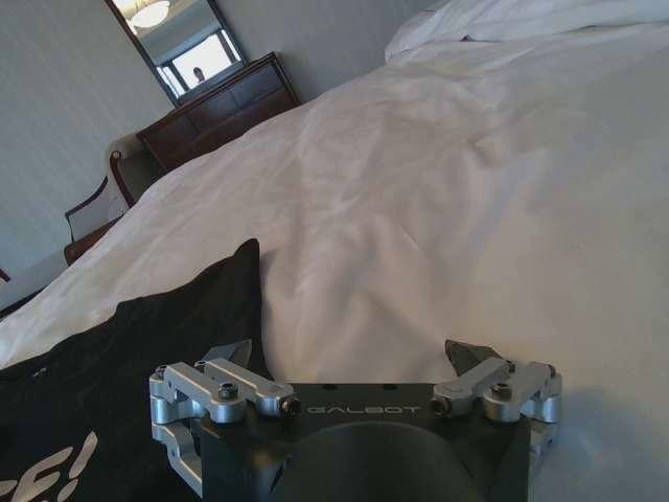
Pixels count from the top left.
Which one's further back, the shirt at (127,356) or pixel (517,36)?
pixel (517,36)

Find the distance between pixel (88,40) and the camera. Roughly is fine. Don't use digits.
three hundred nine centimetres

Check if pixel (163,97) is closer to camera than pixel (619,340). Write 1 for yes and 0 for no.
0

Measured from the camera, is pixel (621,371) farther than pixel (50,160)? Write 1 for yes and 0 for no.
0

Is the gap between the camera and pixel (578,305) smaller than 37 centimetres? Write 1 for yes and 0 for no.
1

